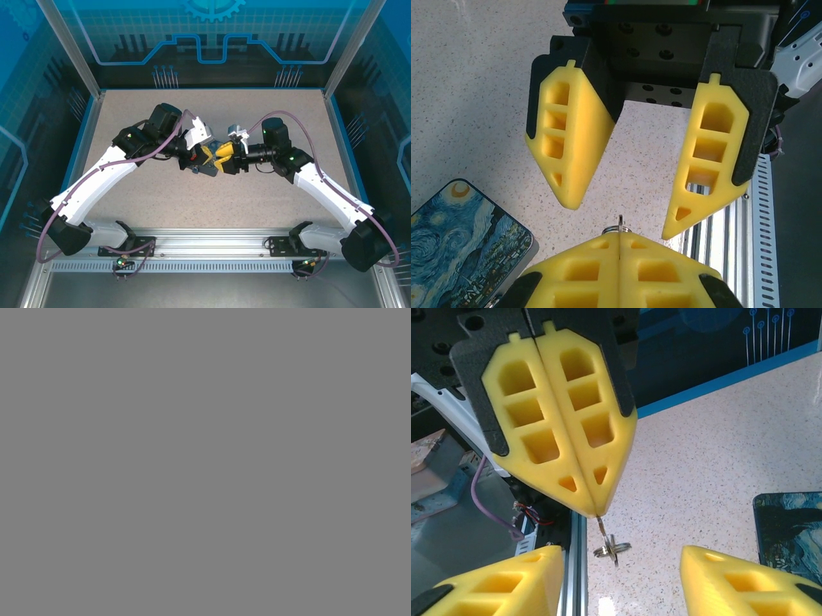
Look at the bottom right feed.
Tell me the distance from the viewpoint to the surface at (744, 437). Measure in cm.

49.9

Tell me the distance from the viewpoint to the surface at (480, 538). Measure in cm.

56.4

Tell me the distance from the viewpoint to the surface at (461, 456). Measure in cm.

77.7

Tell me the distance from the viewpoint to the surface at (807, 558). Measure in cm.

24.5

